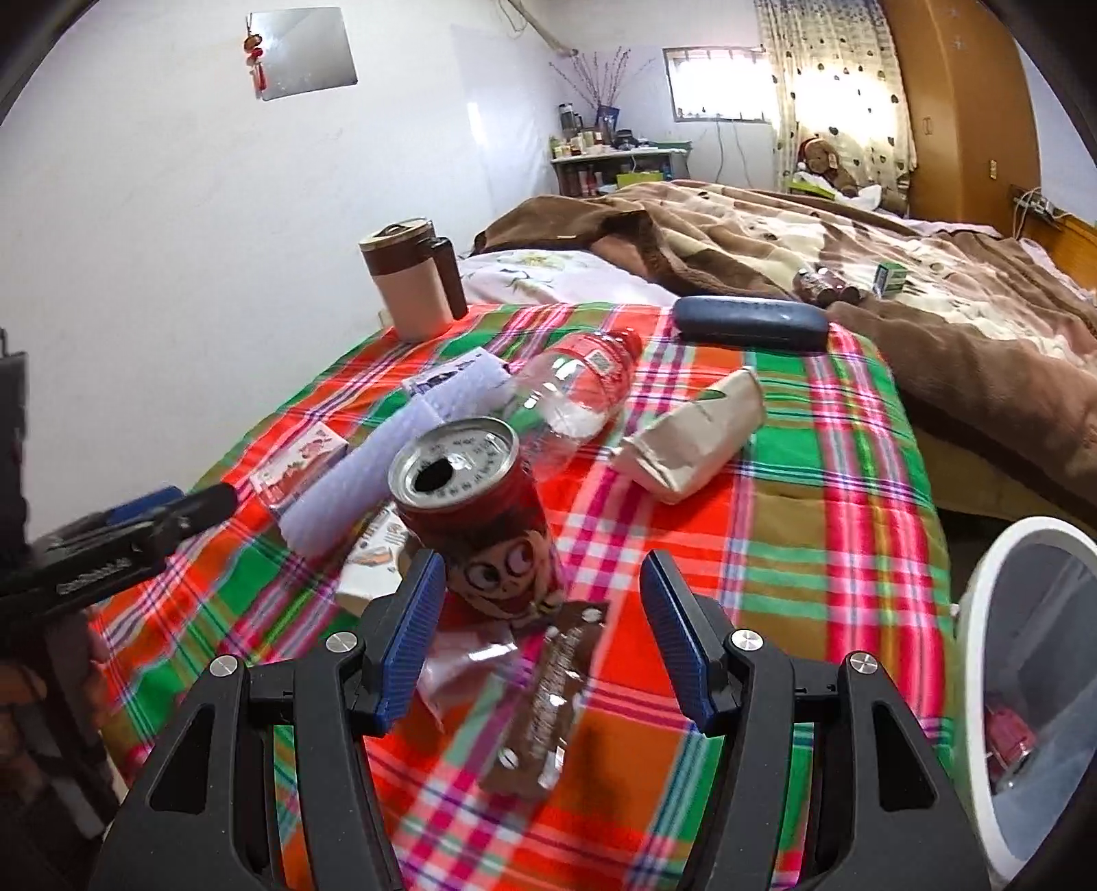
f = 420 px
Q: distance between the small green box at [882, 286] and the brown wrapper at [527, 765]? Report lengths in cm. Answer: 81.8 cm
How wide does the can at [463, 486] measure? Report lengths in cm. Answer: It's about 4.2 cm across.
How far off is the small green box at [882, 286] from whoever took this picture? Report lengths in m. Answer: Close to 0.504 m.
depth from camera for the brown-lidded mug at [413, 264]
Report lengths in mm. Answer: 394 mm or so.
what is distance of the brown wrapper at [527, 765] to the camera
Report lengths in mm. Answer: Around 114 mm.
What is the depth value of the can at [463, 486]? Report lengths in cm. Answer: It's roughly 13.0 cm from the lens.
